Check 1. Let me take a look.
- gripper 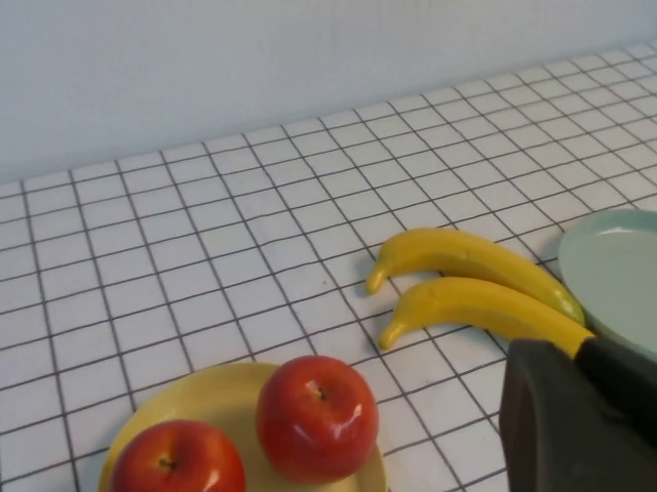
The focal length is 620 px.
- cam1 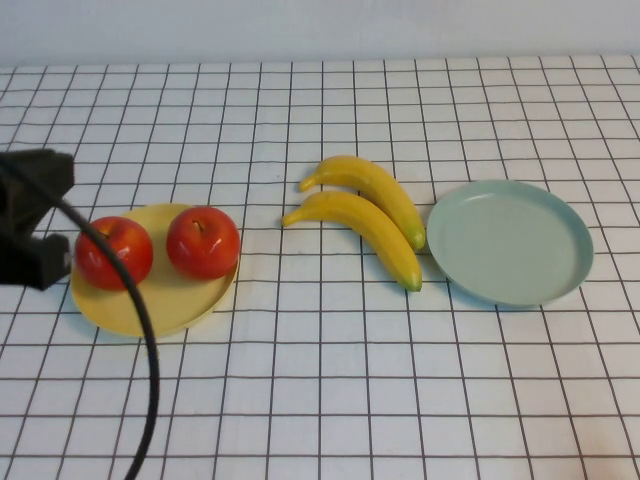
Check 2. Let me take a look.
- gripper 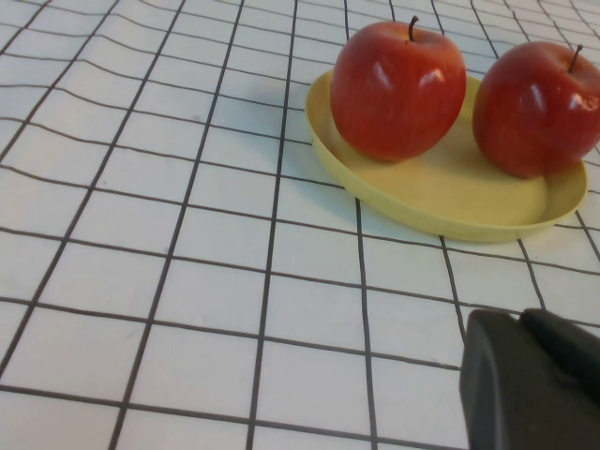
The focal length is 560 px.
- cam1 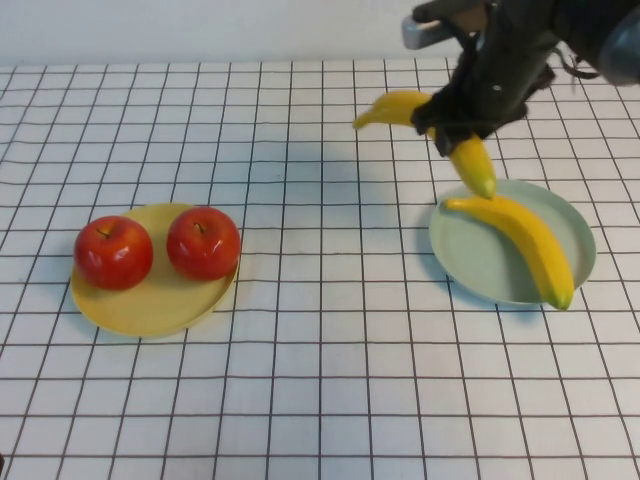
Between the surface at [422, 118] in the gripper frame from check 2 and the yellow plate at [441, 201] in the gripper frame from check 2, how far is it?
approx. 5.5 cm
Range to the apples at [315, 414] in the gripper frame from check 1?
approx. 37.8 cm
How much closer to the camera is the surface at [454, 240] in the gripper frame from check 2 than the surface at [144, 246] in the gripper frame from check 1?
27.3 cm
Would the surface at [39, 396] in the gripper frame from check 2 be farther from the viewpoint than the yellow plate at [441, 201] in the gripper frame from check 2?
no
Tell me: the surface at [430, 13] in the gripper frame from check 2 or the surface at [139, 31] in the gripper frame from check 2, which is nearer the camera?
the surface at [139, 31] in the gripper frame from check 2
